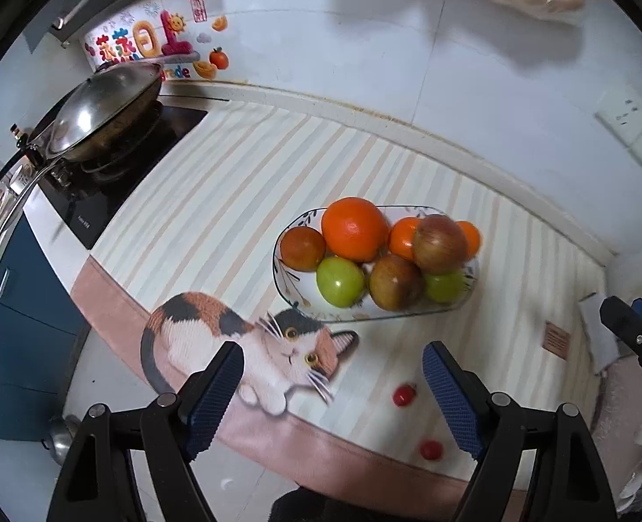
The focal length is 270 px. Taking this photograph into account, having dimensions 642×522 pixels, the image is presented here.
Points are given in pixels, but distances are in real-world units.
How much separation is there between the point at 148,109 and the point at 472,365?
72.8 cm

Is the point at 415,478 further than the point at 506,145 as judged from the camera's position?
No

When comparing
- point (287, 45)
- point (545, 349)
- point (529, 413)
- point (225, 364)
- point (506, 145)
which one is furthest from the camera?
point (287, 45)

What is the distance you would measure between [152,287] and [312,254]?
25.4 cm

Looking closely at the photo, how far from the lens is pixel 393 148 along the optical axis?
1.508ft

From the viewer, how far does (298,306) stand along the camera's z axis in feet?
1.01

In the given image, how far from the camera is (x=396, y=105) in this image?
1.328 ft

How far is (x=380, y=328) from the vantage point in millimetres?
324

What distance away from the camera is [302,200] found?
407mm

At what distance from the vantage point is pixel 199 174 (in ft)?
1.44

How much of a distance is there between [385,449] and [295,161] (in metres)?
0.46

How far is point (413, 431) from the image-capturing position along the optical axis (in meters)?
0.27

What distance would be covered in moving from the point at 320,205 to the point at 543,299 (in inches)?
15.91

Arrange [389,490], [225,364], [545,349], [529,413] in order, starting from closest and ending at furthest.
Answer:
[529,413], [225,364], [389,490], [545,349]

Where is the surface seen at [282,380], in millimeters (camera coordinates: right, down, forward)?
(-47, 142, 298)

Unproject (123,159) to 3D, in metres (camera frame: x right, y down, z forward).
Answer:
(-0.417, -0.215, 0.426)

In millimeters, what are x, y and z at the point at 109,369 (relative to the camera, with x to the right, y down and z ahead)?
(-1100, 539, 986)

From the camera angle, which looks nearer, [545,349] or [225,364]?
[225,364]

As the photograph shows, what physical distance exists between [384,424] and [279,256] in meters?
0.25

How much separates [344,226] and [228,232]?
0.18 metres

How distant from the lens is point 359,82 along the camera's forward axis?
39.7 centimetres

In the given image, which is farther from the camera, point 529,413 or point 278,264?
point 278,264

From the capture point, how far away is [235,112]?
0.52 meters
